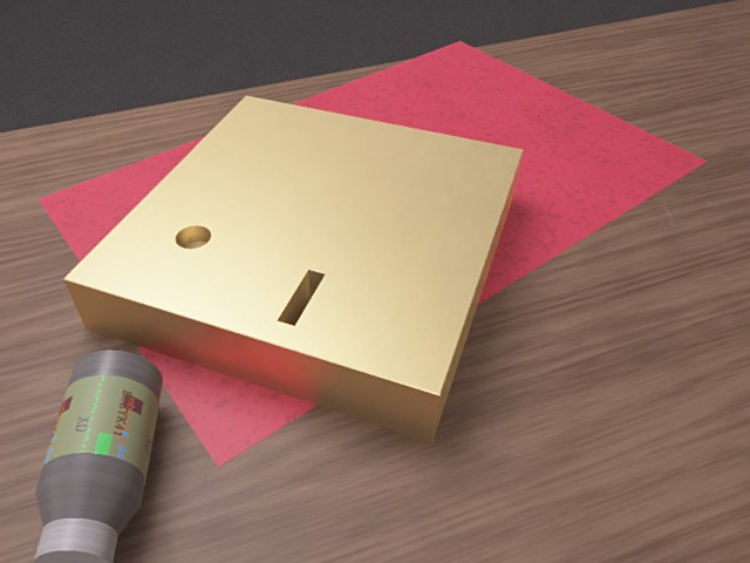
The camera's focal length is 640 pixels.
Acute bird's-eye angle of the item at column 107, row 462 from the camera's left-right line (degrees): 85
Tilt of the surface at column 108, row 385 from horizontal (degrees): 13
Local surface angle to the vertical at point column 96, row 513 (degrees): 45
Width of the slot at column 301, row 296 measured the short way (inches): 0.4
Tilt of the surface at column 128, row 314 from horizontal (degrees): 90
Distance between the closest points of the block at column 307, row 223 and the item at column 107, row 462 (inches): 1.0
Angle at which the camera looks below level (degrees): 45
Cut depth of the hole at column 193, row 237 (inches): 0.5
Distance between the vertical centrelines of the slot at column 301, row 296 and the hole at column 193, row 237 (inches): 3.2
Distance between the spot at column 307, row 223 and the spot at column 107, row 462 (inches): 6.9
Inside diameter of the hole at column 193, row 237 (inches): 0.8
